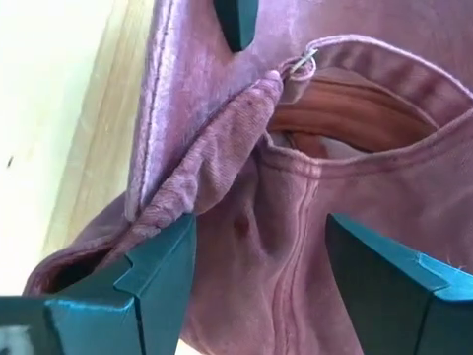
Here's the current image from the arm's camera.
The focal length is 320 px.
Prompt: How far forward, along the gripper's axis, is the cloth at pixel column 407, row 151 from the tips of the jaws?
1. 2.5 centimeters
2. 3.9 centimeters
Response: 1. 2.5 centimeters

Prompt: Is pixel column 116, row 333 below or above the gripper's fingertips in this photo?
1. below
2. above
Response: 1. below

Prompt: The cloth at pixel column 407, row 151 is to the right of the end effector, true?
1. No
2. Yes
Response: 2. Yes

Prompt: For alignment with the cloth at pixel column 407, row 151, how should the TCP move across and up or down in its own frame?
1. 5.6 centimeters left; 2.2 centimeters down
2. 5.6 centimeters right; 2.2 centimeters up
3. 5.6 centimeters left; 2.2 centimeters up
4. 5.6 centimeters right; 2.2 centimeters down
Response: 2. 5.6 centimeters right; 2.2 centimeters up

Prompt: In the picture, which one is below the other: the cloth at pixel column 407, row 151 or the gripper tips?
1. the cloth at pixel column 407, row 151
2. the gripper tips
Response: 2. the gripper tips

